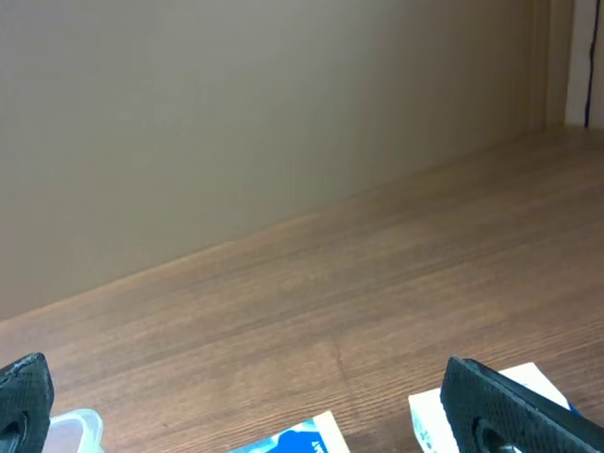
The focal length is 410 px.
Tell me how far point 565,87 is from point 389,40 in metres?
0.300

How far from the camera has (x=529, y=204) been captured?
0.498m

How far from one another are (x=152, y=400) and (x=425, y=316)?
26.1 cm

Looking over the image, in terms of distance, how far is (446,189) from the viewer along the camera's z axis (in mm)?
588

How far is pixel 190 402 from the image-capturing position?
13.88 inches

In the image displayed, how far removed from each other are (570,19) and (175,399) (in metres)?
0.719

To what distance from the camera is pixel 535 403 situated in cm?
7.3

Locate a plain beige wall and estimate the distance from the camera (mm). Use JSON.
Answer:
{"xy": [174, 127], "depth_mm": 545}

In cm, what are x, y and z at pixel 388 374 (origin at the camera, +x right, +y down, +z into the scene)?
(6.7, 11.6, 32.9)

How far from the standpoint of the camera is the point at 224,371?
1.233 ft

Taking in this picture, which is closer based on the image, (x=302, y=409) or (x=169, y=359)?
(x=302, y=409)

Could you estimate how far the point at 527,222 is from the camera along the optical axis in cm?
46.7

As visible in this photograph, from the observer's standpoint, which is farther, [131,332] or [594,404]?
[131,332]

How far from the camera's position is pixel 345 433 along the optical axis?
0.954ft

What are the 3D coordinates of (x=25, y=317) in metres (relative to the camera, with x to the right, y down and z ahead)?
(-0.428, 0.142, 0.588)

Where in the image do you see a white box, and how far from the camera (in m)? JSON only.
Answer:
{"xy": [433, 420], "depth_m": 0.243}

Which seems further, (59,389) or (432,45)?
(432,45)

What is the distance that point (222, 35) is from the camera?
0.514m

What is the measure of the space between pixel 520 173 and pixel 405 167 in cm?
15.5

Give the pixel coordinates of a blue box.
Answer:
[295,441]
